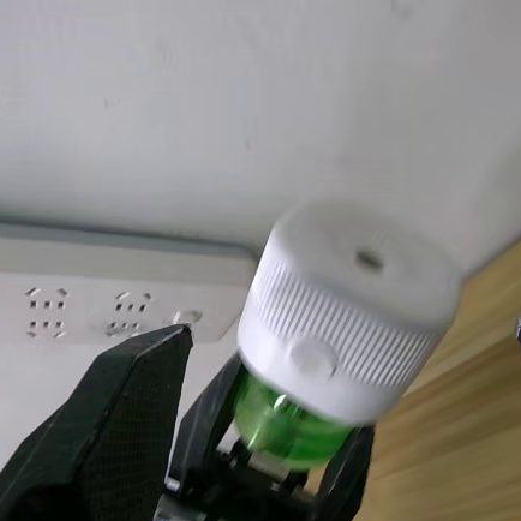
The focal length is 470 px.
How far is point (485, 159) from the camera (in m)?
0.265
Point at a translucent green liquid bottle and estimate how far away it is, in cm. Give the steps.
Position in the image: (297, 438)
Endpoints: (235, 403), (332, 456)
Apparent size = sqrt((332 - 235)**2 + (456 - 403)**2) = 111 px
True size ~ 3.9 cm
Depth = focal length * true size / apparent size = 470 * 3.9 / 111 = 16.5 cm
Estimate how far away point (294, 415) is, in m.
0.151
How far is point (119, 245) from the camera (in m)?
0.236
